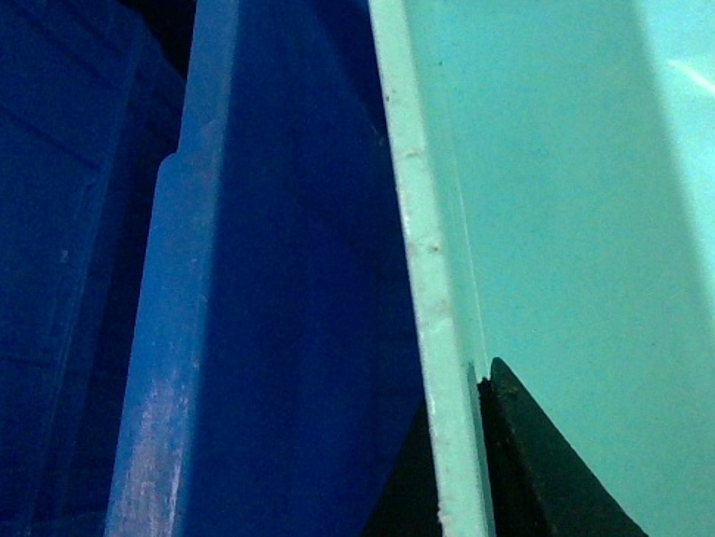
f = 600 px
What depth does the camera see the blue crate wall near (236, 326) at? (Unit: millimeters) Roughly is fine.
184 millimeters.
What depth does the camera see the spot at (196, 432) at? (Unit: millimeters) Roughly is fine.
163 millimeters.
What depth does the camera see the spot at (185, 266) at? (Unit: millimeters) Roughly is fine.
175 millimeters.
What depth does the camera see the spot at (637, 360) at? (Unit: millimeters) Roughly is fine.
144 millimeters.
